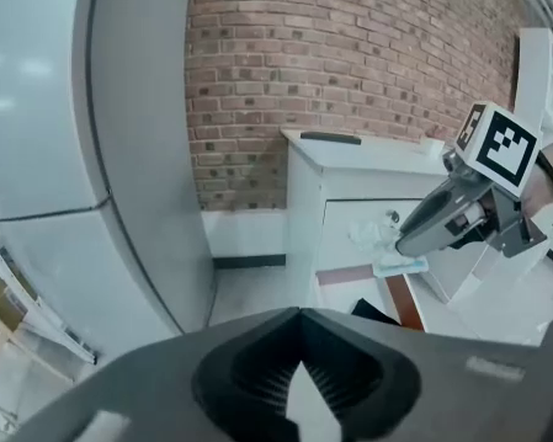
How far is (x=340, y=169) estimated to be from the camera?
1.015 feet

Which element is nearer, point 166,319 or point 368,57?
point 166,319

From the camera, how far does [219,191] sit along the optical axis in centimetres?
88.2

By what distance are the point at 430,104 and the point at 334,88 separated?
0.570m

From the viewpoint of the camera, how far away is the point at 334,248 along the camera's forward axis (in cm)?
39.7

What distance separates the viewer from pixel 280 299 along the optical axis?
2.954 ft

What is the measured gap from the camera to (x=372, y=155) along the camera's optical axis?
0.350 metres

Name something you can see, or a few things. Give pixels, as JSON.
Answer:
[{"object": "brick wall", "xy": [333, 33]}, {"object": "open white drawer", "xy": [352, 232]}]

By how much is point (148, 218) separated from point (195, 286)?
0.397m

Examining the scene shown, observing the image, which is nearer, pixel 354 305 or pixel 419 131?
pixel 354 305

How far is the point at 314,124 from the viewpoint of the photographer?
748 mm

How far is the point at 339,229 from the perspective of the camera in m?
0.372

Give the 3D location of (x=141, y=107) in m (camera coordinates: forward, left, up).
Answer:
(0.351, 0.328, 0.263)

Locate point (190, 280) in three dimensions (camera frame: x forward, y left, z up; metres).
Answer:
(0.674, 0.332, -0.227)

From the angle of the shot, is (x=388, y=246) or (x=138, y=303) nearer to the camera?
(x=388, y=246)

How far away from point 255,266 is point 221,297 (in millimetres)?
265

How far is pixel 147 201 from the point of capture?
418 millimetres

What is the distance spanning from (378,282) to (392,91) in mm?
861
